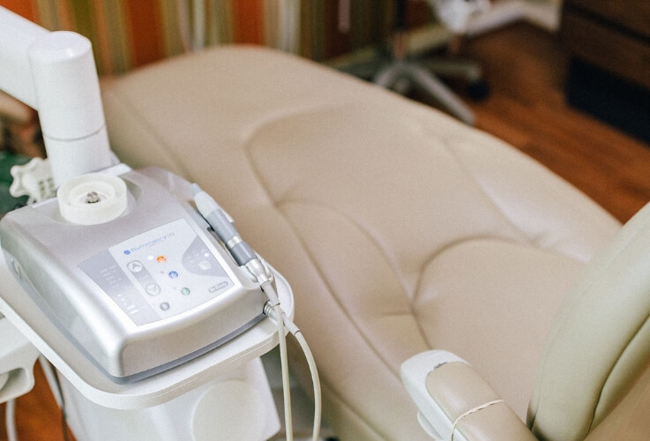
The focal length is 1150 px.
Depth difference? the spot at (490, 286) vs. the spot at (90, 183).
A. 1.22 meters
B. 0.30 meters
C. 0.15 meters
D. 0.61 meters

B

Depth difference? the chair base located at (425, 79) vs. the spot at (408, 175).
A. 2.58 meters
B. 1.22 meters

B

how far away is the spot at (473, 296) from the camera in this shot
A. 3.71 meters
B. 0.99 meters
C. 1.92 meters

C

